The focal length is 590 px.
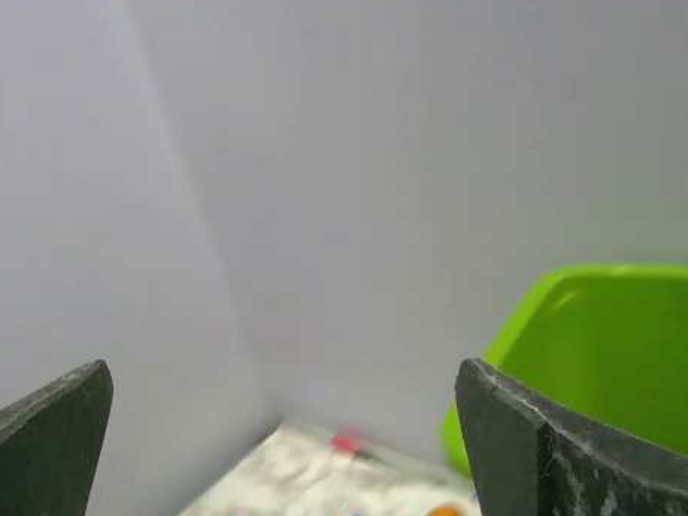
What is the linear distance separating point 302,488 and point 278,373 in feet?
0.733

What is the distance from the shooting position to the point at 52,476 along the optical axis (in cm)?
10.7

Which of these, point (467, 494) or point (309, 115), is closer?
point (309, 115)

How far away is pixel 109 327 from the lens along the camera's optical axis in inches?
33.94

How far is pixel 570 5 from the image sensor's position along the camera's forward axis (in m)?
0.524

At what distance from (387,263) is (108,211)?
422mm

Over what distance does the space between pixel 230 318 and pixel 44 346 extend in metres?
0.335

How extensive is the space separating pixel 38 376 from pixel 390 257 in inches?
20.27

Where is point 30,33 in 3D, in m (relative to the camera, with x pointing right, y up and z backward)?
(-0.418, 0.299, -0.768)

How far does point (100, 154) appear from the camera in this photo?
84.5 centimetres

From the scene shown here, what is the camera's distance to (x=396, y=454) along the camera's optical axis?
93.7 centimetres

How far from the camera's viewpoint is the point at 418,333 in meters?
0.800

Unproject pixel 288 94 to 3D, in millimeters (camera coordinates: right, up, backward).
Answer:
(-72, 208, -761)

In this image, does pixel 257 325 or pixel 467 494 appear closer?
pixel 467 494

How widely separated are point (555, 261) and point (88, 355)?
0.653m

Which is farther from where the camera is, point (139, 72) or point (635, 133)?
point (139, 72)

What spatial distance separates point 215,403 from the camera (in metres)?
1.022

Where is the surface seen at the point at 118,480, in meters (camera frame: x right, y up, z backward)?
(-0.355, -0.352, -0.877)

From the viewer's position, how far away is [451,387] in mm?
804

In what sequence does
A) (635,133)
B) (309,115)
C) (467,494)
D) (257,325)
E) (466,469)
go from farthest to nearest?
(257,325) > (467,494) > (309,115) > (635,133) > (466,469)

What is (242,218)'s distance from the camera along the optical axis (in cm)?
93.2

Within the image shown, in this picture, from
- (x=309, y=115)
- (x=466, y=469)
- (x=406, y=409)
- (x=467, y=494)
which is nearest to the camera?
(x=466, y=469)

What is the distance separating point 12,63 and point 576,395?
2.594 ft
